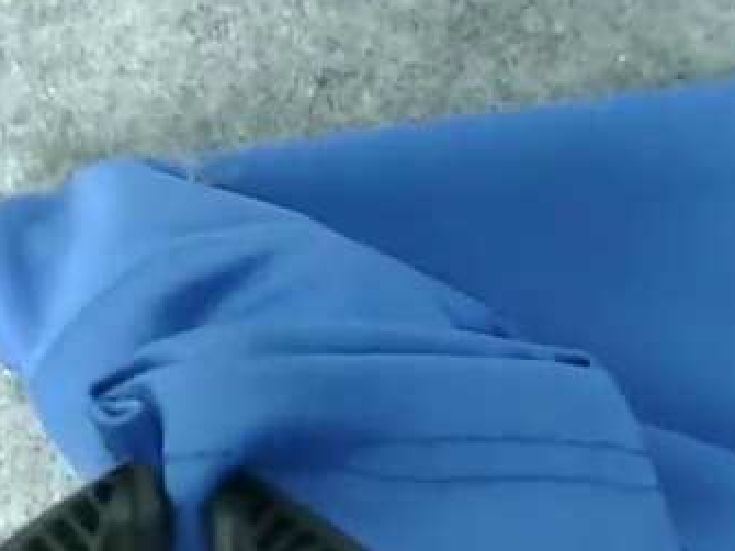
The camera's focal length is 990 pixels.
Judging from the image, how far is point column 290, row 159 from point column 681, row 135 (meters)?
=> Straight line: 0.068 meters.
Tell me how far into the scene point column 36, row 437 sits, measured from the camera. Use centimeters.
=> 19.8 centimeters from the camera.
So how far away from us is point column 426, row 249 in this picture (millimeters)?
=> It's roughly 182 millimeters from the lens.
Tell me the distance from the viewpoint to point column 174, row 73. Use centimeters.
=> Its depth is about 20.1 centimeters.
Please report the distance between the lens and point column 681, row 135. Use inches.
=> Maybe 7.2 inches.
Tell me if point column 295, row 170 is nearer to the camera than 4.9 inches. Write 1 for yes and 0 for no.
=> 0
